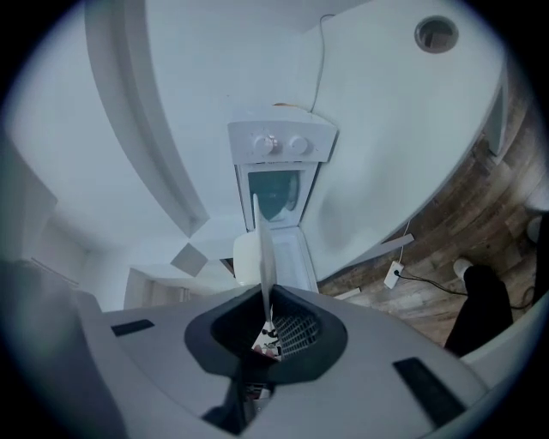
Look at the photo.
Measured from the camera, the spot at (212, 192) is 759 millimeters away.
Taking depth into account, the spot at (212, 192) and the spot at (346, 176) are 741 millimeters apart.
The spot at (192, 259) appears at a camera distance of 944 millimeters.
